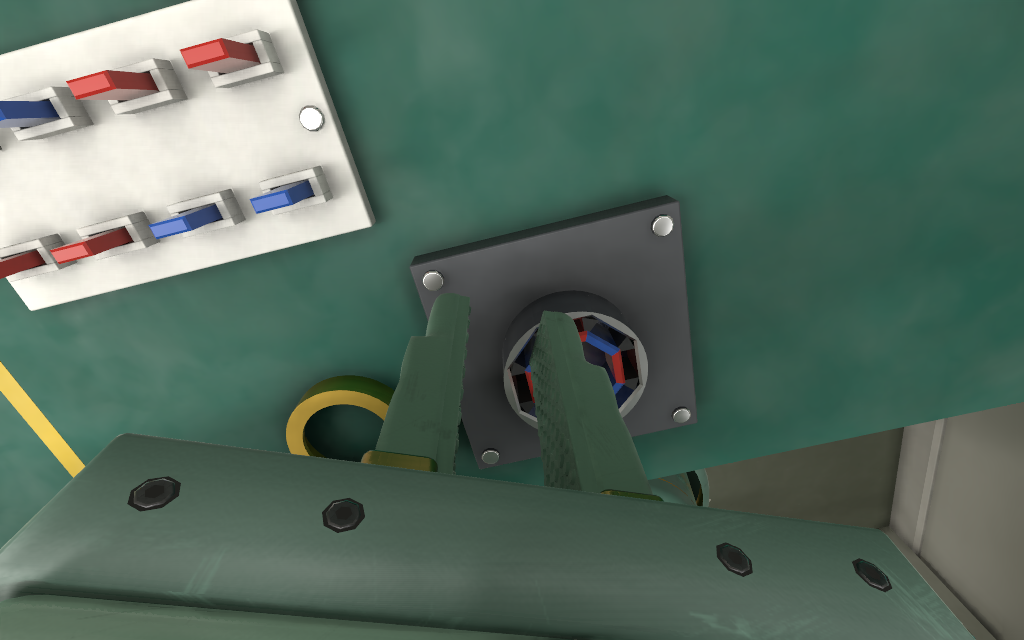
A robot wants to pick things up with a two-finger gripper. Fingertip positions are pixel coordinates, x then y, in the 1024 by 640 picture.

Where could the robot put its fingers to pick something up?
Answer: [[179, 166], [225, 259]]

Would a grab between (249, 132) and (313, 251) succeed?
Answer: Yes

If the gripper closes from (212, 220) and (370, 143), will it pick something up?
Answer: No

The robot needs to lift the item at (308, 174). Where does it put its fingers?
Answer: [[271, 141], [313, 237]]

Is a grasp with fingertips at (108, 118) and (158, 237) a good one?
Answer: No

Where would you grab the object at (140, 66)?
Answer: [[110, 26], [166, 142]]

